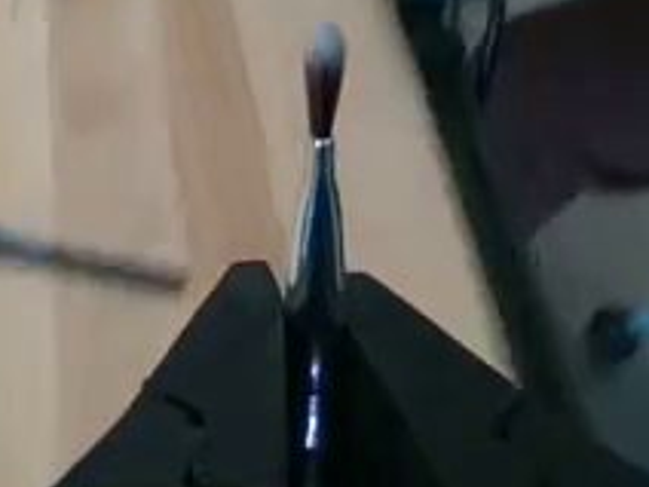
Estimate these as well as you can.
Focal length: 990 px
the surface at column 228, row 4 observed depth = 391 millimeters
the surface at column 166, row 62 / the surface at column 228, row 4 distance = 40 millimeters
nearest to cam (the surface at column 32, row 139|the surface at column 50, row 390) = The surface at column 50, row 390
nearest pick (the surface at column 47, row 264, the surface at column 200, row 430) = The surface at column 200, row 430
the surface at column 166, row 62 range from camera = 371 millimeters
camera depth of the surface at column 482, row 335 = 325 millimeters
